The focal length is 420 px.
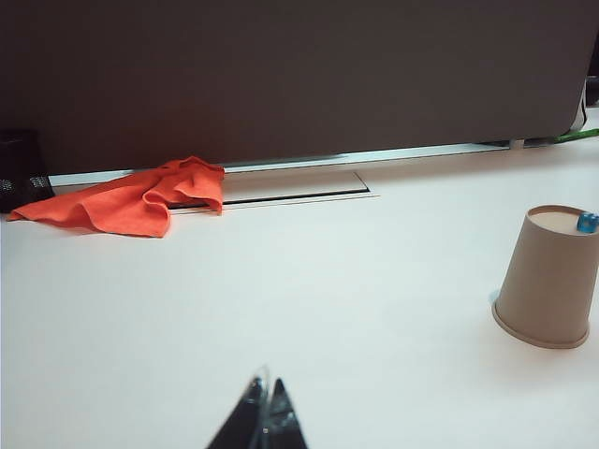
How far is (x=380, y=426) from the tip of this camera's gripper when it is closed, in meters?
0.205

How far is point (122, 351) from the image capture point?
340 millimetres

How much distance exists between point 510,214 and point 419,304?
0.235 m

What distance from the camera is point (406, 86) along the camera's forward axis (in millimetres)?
675

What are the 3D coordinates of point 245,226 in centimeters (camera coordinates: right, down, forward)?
(-7.7, 0.2, 52.9)

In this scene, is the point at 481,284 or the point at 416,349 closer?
the point at 416,349

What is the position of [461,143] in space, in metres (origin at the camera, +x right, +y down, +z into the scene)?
(0.269, -0.143, 0.742)

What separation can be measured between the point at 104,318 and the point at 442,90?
58.6 cm

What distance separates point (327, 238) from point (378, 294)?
118mm

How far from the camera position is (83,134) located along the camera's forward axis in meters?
0.638

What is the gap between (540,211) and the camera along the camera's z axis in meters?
0.331

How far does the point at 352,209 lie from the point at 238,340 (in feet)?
0.908

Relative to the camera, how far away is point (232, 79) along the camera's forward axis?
24.79 inches

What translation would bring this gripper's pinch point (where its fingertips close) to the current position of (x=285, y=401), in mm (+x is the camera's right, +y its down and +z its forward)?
(-5, 82, 196)

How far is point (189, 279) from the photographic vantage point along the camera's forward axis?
428 millimetres

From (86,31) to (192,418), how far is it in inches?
20.90

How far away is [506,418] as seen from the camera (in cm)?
27.3

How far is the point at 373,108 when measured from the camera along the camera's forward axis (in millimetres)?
686

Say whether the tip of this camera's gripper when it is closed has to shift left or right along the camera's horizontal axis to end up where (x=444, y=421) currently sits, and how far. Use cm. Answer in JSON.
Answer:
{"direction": "right", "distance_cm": 9.6}

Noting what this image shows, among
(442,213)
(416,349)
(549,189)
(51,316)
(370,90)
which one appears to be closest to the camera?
(416,349)

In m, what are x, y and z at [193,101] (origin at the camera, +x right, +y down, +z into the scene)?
(-0.171, -0.186, 0.637)

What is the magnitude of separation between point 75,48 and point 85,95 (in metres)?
0.064

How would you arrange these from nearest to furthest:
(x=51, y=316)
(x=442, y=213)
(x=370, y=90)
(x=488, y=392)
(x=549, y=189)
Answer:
(x=488, y=392), (x=51, y=316), (x=442, y=213), (x=549, y=189), (x=370, y=90)

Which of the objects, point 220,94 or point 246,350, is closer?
point 246,350

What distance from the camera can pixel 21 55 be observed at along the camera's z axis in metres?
0.573

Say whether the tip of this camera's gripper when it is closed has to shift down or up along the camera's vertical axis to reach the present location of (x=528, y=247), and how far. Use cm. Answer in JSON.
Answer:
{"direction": "up", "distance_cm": 2.2}

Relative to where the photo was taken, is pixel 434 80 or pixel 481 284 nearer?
pixel 481 284
